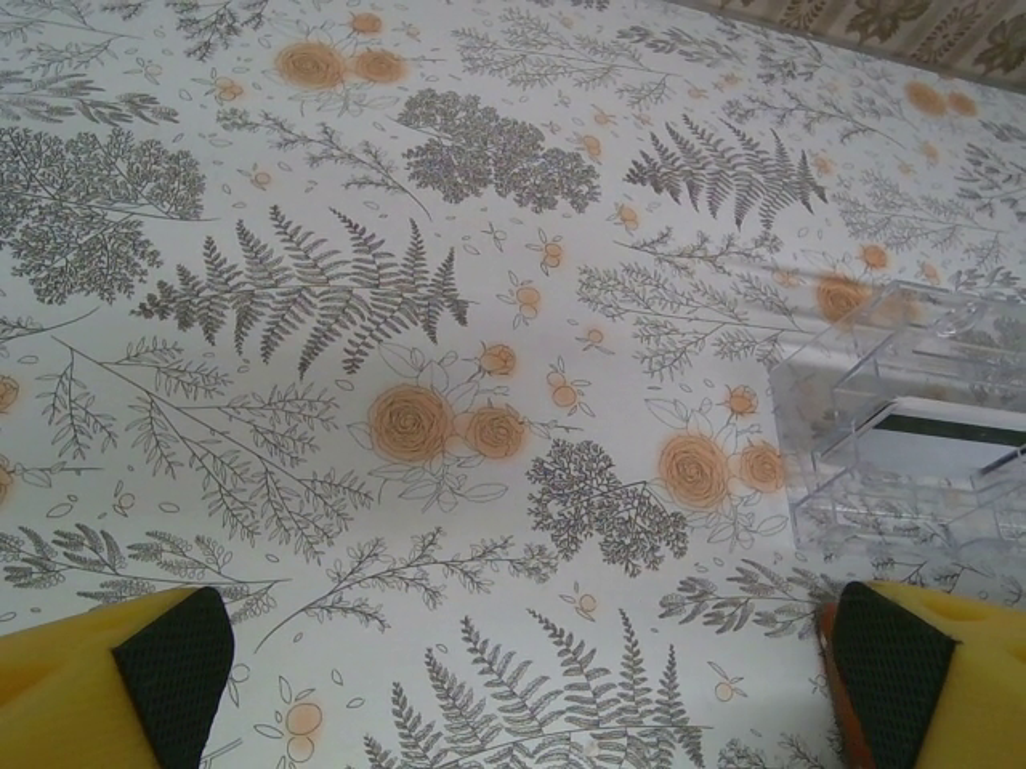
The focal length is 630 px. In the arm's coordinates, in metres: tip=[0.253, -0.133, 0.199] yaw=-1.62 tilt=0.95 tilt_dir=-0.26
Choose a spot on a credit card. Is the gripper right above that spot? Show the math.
Credit card: pixel (938, 439)
Spot straight below the gripper: (406, 668)
Offset right in the picture: about 0.240 m
Offset up in the picture: about 0.096 m
Picture right, in the arm's axes = (cos(yaw), sin(yaw)) = (cos(-1.62), sin(-1.62)) = (-0.049, -0.999)
Picture up, in the arm's axes = (-sin(yaw), cos(yaw)) = (0.999, -0.049)
Move = offset right * picture right + offset up * picture up = 0.240 * (-0.049, -0.999) + 0.096 * (0.999, -0.049) = (0.084, -0.244) m
Goal = tip + move = (0.253, -0.133) + (0.084, -0.244) = (0.337, -0.377) m
Length of the move = sqrt(0.084^2 + (-0.244)^2) = 0.258 m
Lined up (within 0.02 m)? 0.258 >= 0.02, so no
